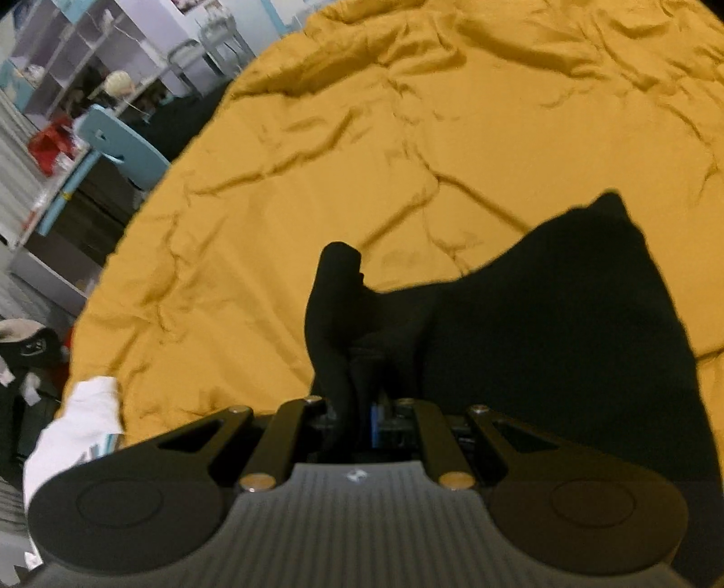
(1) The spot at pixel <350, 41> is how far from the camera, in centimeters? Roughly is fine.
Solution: It's roughly 47 cm from the lens.
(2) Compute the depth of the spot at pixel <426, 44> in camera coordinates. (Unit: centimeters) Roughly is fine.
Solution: 44 cm, roughly.
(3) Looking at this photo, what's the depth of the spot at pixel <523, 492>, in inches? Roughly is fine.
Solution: It's about 2 in away.
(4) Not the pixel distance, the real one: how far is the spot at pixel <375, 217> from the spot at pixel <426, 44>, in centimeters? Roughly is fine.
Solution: I get 39 cm.
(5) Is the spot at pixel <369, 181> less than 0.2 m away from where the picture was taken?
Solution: No.
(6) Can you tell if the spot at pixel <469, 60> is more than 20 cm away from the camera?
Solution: Yes.
